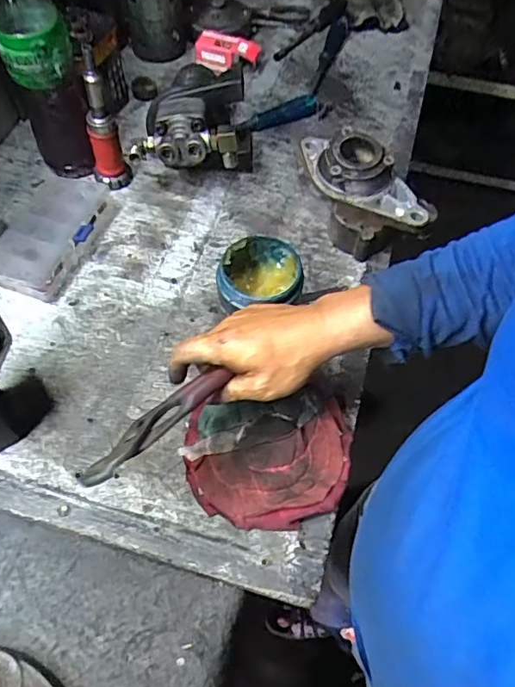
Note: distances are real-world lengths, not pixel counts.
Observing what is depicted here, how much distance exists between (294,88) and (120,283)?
0.456 metres

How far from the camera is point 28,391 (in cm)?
58.2

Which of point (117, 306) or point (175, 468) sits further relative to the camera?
point (117, 306)

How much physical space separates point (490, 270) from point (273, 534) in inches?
12.22

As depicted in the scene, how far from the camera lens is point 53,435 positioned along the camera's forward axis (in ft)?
1.852

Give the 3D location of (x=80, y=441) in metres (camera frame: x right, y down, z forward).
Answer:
(-0.186, 0.103, 0.563)

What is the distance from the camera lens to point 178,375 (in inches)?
19.56

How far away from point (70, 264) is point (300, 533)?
0.417 m

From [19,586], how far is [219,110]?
1.991ft

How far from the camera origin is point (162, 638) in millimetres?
495

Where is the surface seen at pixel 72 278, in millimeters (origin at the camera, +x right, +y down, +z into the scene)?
(-229, -81, 665)

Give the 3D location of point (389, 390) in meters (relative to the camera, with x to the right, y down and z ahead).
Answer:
(0.290, 0.103, 1.180)

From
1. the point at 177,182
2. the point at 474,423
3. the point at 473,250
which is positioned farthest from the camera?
the point at 177,182

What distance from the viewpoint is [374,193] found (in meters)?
0.653

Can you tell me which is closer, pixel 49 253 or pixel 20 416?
pixel 20 416

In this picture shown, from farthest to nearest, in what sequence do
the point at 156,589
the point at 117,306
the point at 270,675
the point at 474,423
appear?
the point at 270,675 > the point at 117,306 > the point at 156,589 > the point at 474,423

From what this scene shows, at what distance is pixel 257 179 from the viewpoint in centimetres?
76.5

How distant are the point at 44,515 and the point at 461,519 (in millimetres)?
404

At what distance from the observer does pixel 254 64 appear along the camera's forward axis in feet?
2.945

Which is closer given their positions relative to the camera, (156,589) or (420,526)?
(420,526)

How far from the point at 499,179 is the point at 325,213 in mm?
1399

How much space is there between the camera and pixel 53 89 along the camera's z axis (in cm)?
64.6

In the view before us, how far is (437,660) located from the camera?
0.954ft
